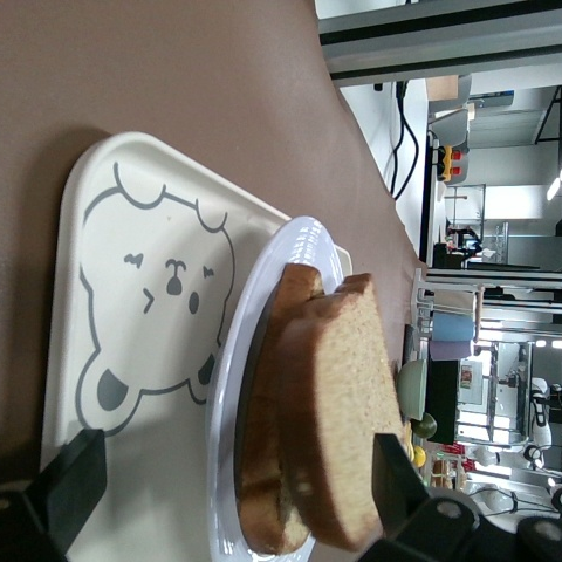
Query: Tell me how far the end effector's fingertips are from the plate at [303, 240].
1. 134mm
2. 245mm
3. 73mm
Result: 1
